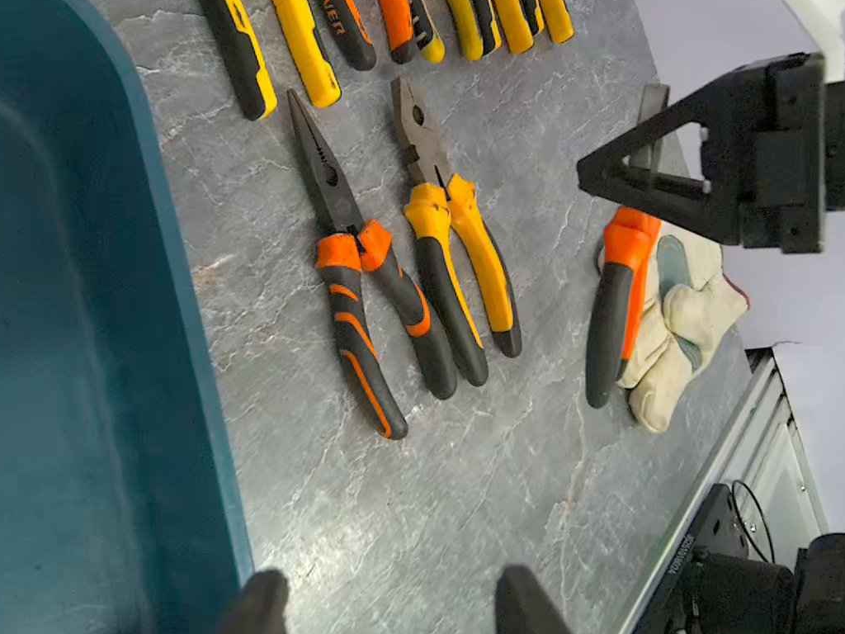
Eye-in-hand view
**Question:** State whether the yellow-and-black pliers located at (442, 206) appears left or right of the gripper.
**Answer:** Going by the photo, right.

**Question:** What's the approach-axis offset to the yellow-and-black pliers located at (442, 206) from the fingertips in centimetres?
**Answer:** 22.7 cm from the fingertips.

